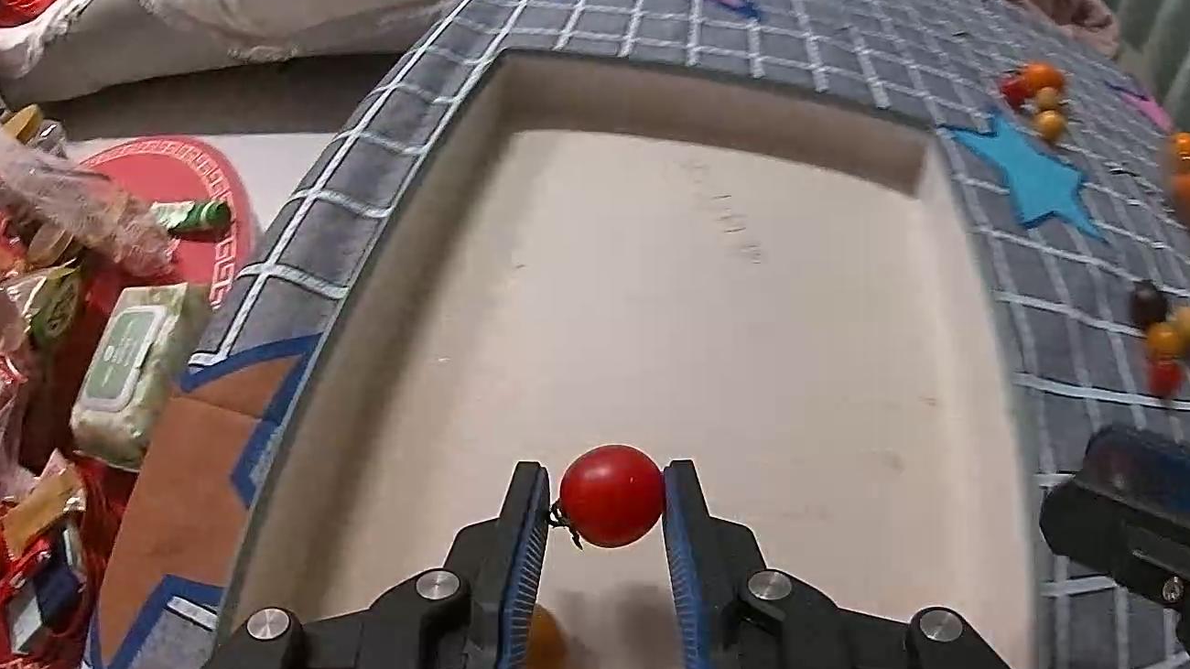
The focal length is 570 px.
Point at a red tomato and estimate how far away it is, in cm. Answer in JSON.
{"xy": [611, 490], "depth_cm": 11.1}
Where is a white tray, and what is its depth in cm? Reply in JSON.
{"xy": [739, 279], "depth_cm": 20.3}
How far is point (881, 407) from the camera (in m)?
0.175
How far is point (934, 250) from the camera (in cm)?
21.6
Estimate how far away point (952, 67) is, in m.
0.336
